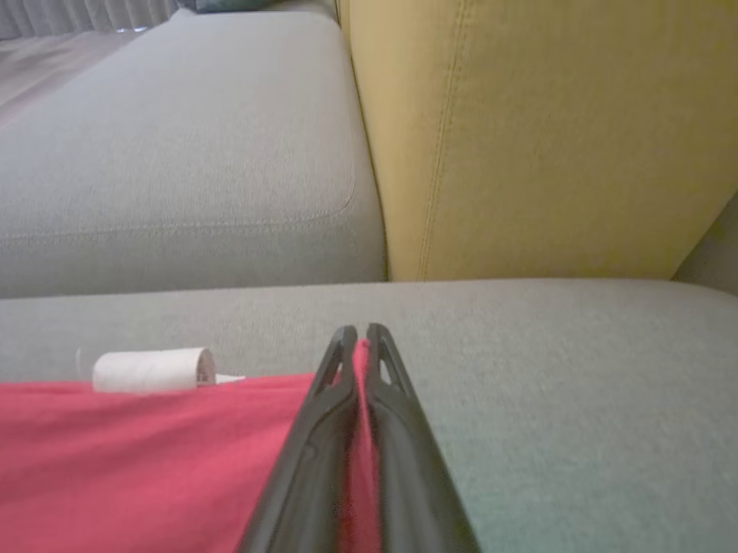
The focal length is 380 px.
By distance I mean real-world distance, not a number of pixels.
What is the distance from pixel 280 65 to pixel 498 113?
56.1cm

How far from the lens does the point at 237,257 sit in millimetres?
385

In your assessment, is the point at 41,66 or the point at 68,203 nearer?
the point at 68,203

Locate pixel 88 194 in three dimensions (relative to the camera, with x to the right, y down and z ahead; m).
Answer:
(-0.290, -0.085, 0.385)

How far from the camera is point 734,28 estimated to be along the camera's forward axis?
242 millimetres

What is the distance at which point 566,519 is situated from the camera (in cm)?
14.6

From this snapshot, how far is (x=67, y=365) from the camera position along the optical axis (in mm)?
201

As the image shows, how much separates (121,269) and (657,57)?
1.552 ft

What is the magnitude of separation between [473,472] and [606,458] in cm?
6.4

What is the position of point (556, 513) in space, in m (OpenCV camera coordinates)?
(0.077, 0.097, 0.148)

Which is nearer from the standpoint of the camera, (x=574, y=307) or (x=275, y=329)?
(x=275, y=329)

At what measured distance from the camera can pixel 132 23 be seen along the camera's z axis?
2.866 m

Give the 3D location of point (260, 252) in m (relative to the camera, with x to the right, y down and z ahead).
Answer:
(-0.111, -0.025, 0.388)

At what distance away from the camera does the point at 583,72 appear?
255mm

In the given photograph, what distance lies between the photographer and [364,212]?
43.4 centimetres

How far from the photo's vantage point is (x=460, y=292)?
0.277 metres

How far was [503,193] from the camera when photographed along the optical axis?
1.031ft

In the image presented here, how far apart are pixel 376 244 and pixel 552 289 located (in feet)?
0.684

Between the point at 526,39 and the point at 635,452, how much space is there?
0.241 meters

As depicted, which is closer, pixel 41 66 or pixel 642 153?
pixel 642 153

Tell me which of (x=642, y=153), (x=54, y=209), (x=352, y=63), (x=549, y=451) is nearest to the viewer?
(x=549, y=451)

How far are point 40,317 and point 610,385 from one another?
0.352 metres

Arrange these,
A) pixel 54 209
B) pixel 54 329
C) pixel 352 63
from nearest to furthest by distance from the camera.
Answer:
pixel 54 329, pixel 54 209, pixel 352 63
